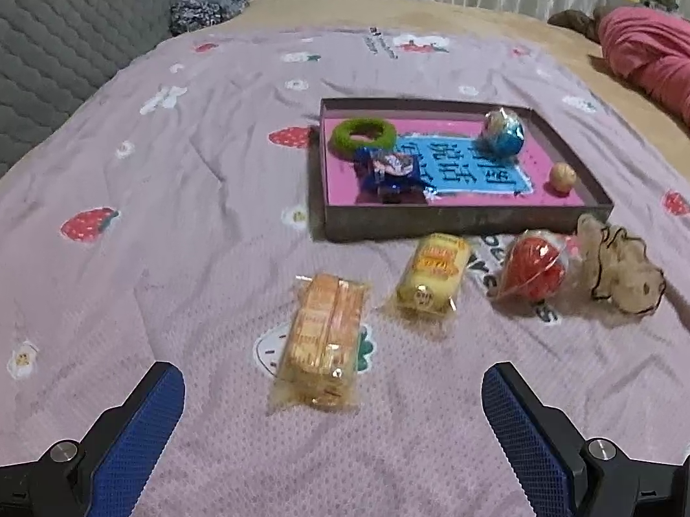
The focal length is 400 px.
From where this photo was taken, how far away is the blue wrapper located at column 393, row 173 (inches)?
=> approx. 14.6 in
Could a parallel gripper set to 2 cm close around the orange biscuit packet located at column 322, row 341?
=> no
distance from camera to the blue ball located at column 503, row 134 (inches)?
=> approx. 16.6 in
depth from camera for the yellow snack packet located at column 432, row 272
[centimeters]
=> approx. 28.2 cm
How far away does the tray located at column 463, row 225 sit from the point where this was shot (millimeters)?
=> approx. 349 mm
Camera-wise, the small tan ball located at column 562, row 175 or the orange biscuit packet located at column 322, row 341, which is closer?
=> the orange biscuit packet
